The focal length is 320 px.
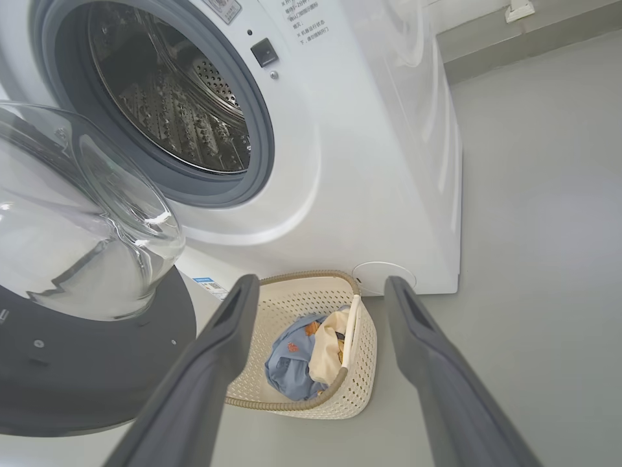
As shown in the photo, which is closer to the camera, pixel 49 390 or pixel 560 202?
pixel 49 390

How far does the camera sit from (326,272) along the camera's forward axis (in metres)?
0.536

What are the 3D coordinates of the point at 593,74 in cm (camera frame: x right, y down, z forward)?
(64.1, -36.1, 69.1)

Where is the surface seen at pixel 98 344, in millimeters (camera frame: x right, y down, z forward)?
(-185, 96, 275)

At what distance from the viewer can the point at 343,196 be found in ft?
1.331

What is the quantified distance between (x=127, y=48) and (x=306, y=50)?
1.512 ft

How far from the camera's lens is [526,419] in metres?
0.373

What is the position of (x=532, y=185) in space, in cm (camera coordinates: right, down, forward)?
(41.6, -8.9, 59.0)

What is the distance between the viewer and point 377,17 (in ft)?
1.012

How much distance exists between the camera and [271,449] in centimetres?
51.5

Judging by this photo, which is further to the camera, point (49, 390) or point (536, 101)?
point (536, 101)

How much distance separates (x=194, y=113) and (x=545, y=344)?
728 millimetres

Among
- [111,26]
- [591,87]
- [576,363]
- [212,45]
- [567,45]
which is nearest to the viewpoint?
[212,45]

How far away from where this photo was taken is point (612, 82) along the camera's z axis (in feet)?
2.131

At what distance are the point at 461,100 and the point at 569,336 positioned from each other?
0.706 meters

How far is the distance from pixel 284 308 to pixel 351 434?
247 millimetres

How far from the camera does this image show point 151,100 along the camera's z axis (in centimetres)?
60.8

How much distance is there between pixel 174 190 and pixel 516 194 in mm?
616

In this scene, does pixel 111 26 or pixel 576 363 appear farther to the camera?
pixel 111 26

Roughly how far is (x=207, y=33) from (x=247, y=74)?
53 mm

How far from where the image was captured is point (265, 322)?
62.9cm

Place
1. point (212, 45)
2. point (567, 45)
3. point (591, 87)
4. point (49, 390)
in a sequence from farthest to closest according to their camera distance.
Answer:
point (567, 45) → point (591, 87) → point (212, 45) → point (49, 390)

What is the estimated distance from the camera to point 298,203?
1.536ft
